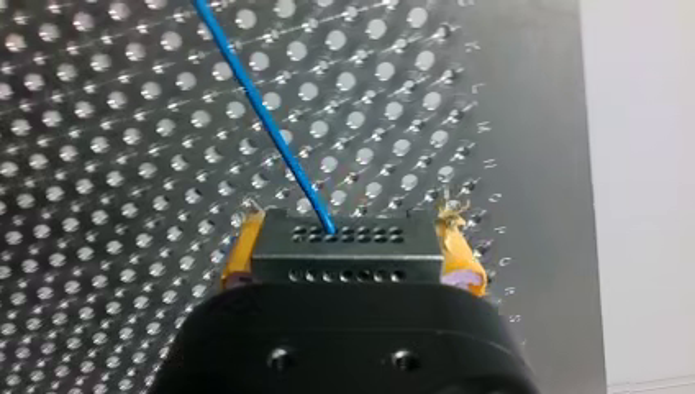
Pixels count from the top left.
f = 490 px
- From the camera's point of view, is the spot at pixel x=646, y=247 or the spot at pixel x=22, y=283 farther away?
A: the spot at pixel x=22, y=283
B: the spot at pixel x=646, y=247
- A
- Where along the depth axis is the spot at pixel x=522, y=220, counting from the camera?
A: 15.6 cm
B: 27.3 cm
- B
- How far from the camera would you say the spot at pixel x=548, y=212 is?
A: 40.0 cm
B: 59.4 cm
C: 88.2 cm
D: 27.0 cm
- D
- What distance separates the spot at pixel x=279, y=166 from the camera?
A: 45.7 cm
B: 27.0 cm
C: 77.4 cm
D: 15.9 cm
- B
- what is distance of the spot at pixel x=469, y=171 to the camera
A: 94.3 cm
B: 26.4 cm
C: 49.9 cm
- B
